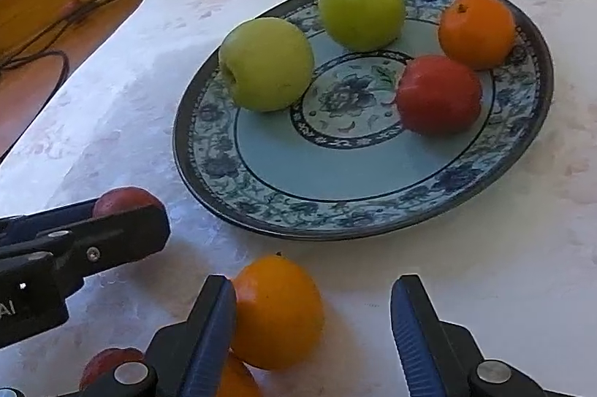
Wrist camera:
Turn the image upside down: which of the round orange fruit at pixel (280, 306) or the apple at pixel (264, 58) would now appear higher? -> The round orange fruit.
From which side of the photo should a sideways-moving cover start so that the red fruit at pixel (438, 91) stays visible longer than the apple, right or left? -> Left.
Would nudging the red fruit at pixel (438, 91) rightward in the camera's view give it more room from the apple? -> Yes.
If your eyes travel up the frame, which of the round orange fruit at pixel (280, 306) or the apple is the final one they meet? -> The apple.
